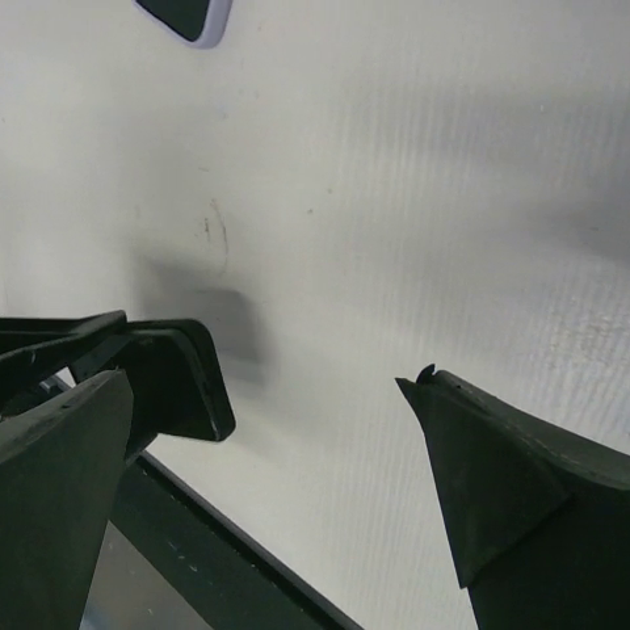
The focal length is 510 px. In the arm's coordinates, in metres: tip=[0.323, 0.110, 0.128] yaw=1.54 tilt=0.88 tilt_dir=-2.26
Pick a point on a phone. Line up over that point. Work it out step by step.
Phone: at (194, 20)
Going straight down, the gripper lands at: (449, 291)
Gap right in the picture ≈ -0.150 m
Gap up in the picture ≈ 0.115 m
Picture right, in the arm's axes = (cos(yaw), sin(yaw)) = (cos(1.54), sin(1.54)) = (0.031, 1.000)
Picture up, in the arm's axes = (-sin(yaw), cos(yaw)) = (-1.000, 0.031)
Move = gap right × picture right + gap up × picture up = -0.150 × (0.031, 1.000) + 0.115 × (-1.000, 0.031) = (-0.120, -0.146) m
Target = tip + move = (0.323, 0.110) + (-0.120, -0.146) = (0.203, -0.036) m
Distance to move = √((-0.120)² + (-0.146)²) = 0.189 m
Lined up to begin with (within 0.02 m)? 0.189 ≥ 0.02, so no
